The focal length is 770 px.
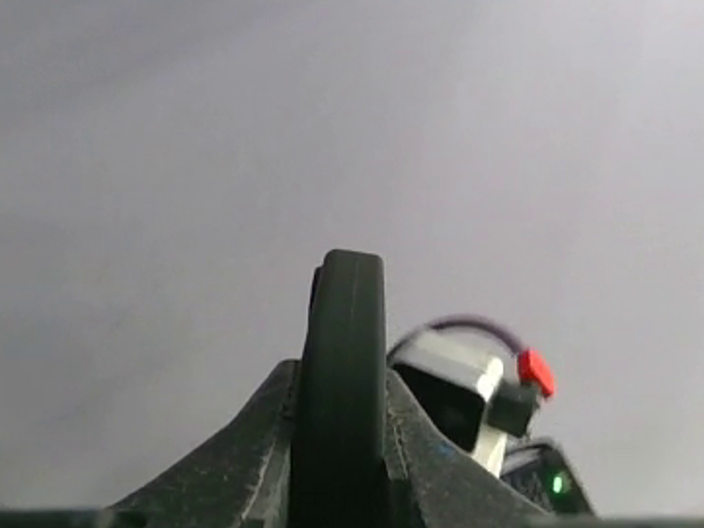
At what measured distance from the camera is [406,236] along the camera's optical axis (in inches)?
26.58

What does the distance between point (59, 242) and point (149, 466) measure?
8.98 inches

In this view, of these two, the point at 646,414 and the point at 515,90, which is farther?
the point at 646,414

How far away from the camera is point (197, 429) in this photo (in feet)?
2.32

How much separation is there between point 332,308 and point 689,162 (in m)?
0.65

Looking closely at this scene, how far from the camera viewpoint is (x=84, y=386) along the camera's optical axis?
2.232 ft

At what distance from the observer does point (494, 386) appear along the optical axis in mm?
300

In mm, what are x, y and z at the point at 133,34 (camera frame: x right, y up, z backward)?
(-175, 184, -615)

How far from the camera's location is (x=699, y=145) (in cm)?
68.1

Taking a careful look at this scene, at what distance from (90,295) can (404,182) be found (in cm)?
28.8

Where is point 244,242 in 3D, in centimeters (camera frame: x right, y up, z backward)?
(-9.2, 1.8, -66.0)

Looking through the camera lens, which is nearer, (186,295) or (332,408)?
(332,408)

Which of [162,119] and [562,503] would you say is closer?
[562,503]

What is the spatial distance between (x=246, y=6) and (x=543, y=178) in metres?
0.29

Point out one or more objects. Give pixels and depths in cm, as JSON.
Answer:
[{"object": "case", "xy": [348, 373], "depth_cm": 11.3}]

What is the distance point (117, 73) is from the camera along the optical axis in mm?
619

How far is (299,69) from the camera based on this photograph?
0.63 metres

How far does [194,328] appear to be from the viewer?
0.68 m
